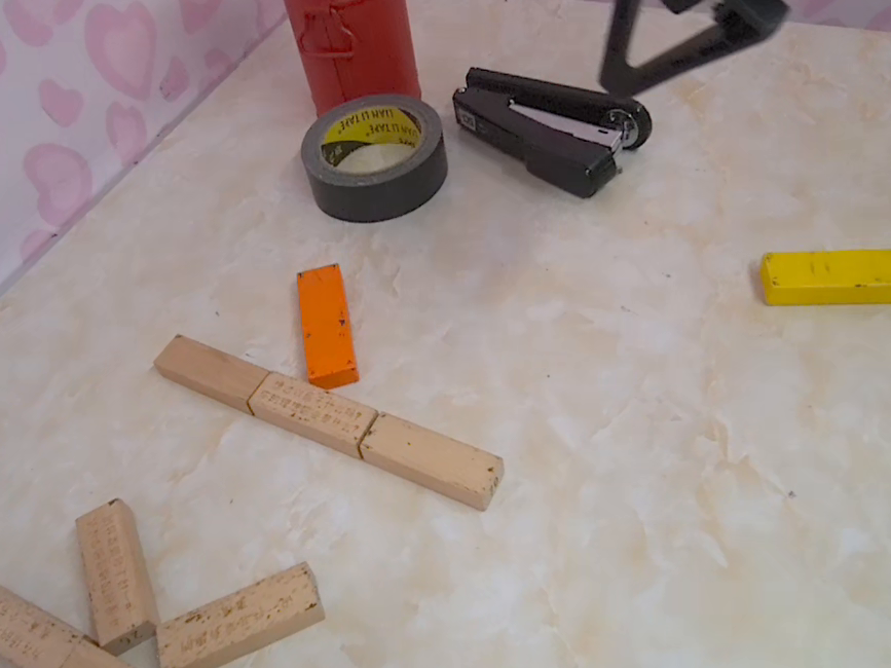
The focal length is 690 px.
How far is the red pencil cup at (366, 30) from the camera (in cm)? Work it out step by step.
True size ≈ 8.4 cm
Opposite edges: (297, 45), (409, 21)
Apparent size = √((409 - 297)² + (45 - 21)²) = 115 px
Depth = focal length · true size / apparent size = 690 · 8.4 / 115 = 50.4 cm
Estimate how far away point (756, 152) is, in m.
0.497
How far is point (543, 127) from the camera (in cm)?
47.9
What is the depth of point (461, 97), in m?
0.519
